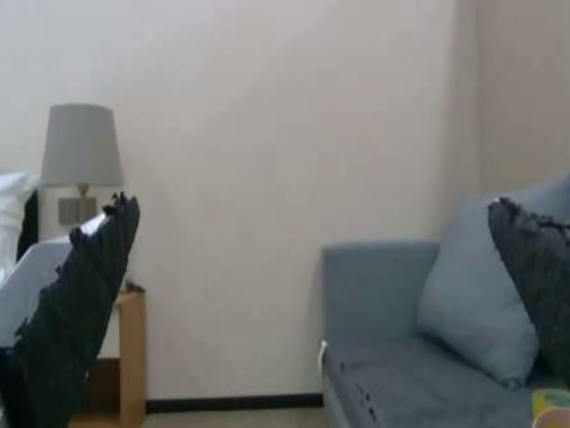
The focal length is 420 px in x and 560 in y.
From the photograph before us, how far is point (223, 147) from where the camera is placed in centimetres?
193.3

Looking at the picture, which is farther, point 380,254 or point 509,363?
point 380,254

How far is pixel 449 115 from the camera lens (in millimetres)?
1979

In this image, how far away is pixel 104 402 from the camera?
5.718 ft

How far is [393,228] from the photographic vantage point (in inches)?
77.66

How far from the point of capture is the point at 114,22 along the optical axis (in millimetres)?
1895

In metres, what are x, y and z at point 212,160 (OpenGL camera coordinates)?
(-0.338, 0.186, -1.932)

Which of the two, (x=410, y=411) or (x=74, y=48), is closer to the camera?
(x=410, y=411)

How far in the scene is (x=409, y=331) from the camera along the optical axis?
1.766m

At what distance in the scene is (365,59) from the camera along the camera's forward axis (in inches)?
77.02

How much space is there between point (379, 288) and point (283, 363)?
525mm

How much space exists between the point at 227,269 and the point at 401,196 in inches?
33.86

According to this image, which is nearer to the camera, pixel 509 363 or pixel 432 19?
pixel 509 363

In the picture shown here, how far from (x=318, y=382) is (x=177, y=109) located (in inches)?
45.72

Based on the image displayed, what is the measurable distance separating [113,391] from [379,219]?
132.0 centimetres

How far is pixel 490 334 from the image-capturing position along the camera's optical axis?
120.5 cm

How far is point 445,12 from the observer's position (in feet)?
6.462

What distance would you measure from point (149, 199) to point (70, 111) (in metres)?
0.453

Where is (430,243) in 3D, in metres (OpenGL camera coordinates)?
(0.629, -0.097, -1.808)

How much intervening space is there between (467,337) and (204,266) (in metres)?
1.142

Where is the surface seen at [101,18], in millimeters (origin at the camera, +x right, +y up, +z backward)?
(-847, 676, -1891)
